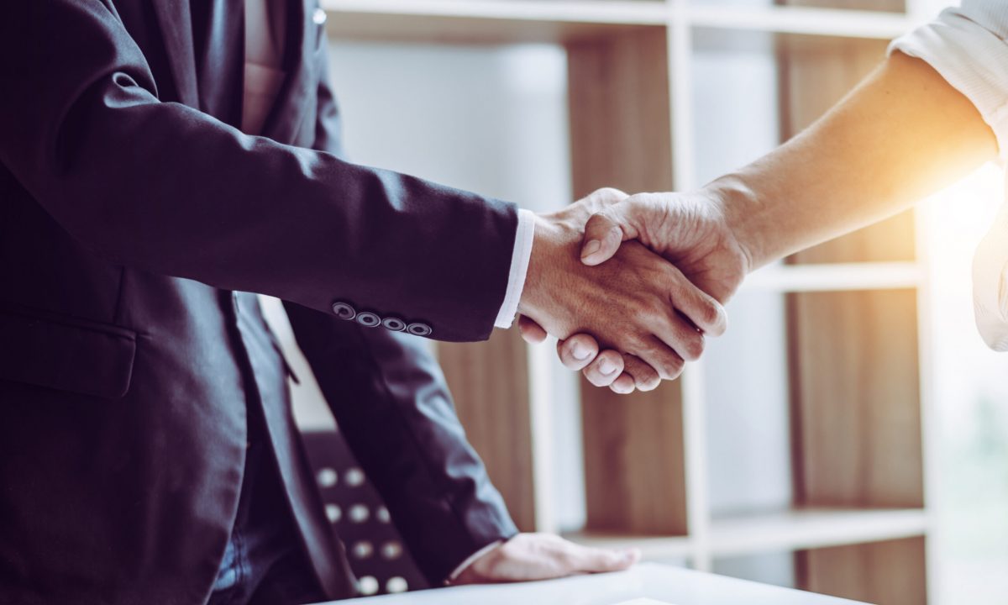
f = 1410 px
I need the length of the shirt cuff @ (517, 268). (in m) 0.090
